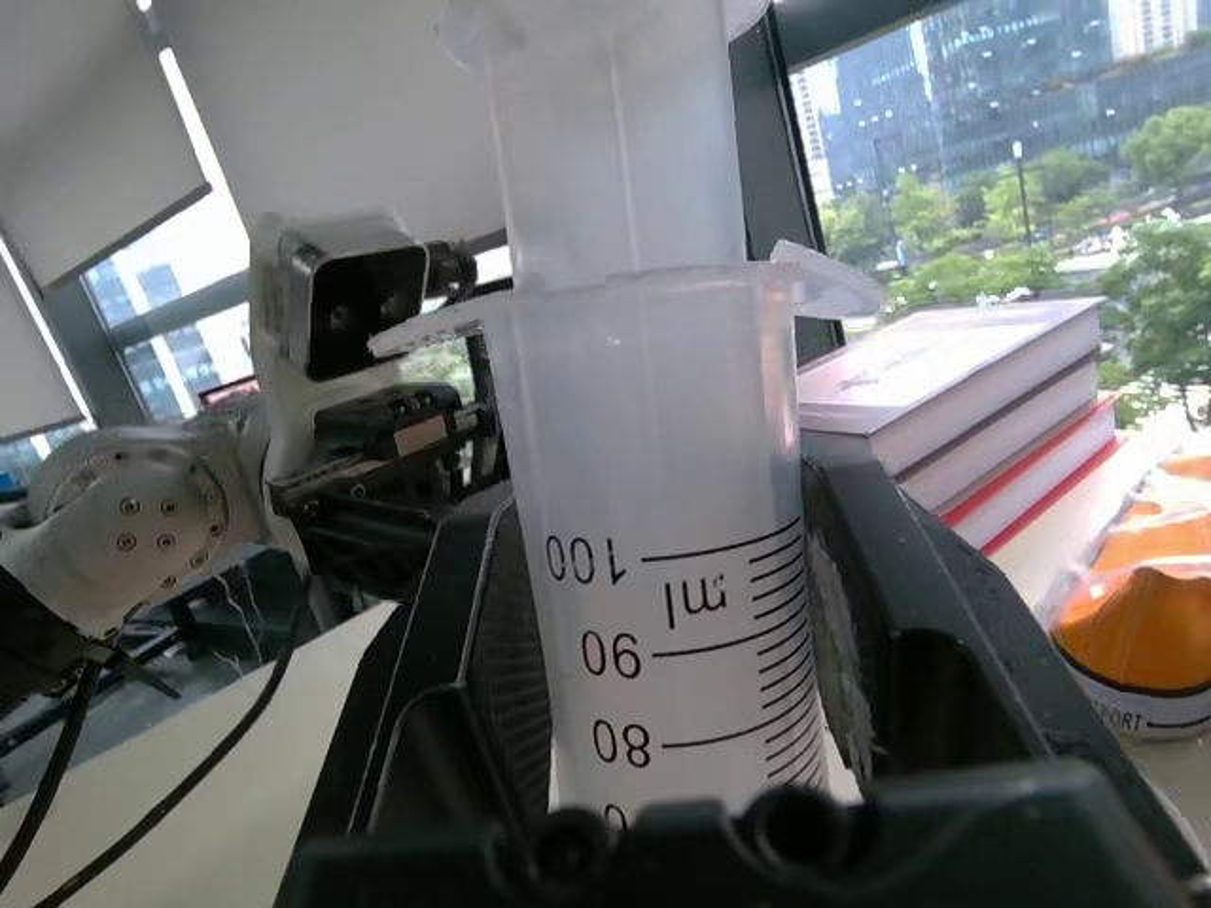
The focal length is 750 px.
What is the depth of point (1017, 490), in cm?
48.5
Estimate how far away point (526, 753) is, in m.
0.074
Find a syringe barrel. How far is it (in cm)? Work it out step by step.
Pixel: (646, 386)
Endpoints: (526, 553), (803, 531)
Span in the image = sqrt((803 - 526)^2 + (553 - 531)^2) = 278 px
Real span: about 3.1 cm
Distance = focal length * real span / span in the image = 750 * 3.1 / 278 = 8.4 cm
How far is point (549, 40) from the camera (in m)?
0.078
